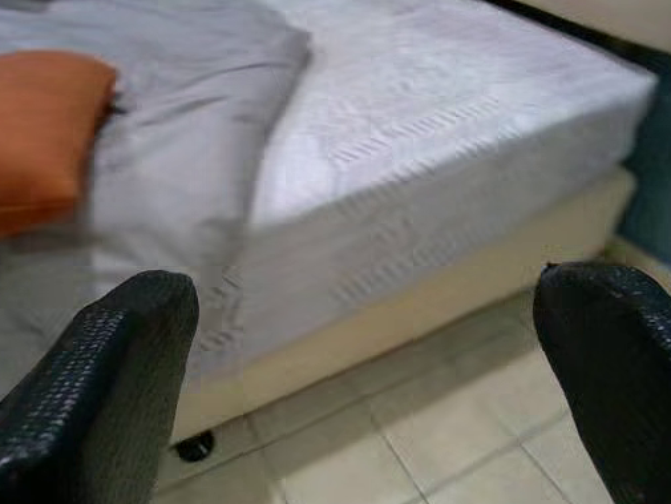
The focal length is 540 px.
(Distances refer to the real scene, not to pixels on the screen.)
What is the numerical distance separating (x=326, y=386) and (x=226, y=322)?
36.2 centimetres

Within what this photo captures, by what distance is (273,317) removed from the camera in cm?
69.5

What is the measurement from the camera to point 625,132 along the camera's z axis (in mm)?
890

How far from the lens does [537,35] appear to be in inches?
38.23

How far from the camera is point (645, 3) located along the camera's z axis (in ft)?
2.698

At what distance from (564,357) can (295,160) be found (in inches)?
24.43

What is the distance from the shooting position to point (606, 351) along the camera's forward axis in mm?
79

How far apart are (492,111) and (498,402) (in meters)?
0.491

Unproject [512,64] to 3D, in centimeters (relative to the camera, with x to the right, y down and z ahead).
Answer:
(29.1, -30.9, 88.5)

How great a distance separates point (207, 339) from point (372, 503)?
38.3 cm

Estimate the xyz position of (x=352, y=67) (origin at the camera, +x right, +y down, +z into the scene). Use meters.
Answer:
(0.028, -0.307, 0.892)

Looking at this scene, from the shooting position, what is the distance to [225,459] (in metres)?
0.870

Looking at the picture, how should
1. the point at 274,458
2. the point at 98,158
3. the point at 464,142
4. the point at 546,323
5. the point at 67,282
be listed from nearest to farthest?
the point at 546,323
the point at 67,282
the point at 98,158
the point at 464,142
the point at 274,458

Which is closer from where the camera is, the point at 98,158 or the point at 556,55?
the point at 98,158

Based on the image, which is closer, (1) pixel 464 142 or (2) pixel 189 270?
(2) pixel 189 270

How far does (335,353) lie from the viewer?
812 mm

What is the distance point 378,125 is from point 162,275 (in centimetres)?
68.3

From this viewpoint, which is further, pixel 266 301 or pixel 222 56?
pixel 222 56

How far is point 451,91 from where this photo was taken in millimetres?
819

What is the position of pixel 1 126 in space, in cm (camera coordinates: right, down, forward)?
(-28.0, -10.5, 44.6)

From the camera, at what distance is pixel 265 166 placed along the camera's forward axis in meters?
0.677

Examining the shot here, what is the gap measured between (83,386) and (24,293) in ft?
1.713

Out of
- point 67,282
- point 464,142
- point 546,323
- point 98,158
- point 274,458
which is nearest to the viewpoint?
point 546,323
